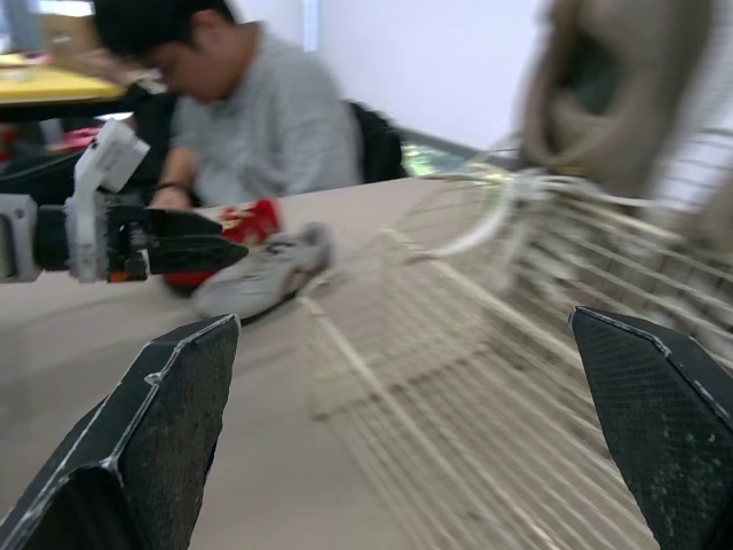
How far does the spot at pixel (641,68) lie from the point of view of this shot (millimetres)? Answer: 203 millimetres
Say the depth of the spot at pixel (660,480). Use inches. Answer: 2.8 inches
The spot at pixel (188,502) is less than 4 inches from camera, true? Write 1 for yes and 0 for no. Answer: 1
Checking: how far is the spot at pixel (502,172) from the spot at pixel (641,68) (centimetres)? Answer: 10.0 centimetres
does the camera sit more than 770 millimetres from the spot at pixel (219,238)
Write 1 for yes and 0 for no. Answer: 0
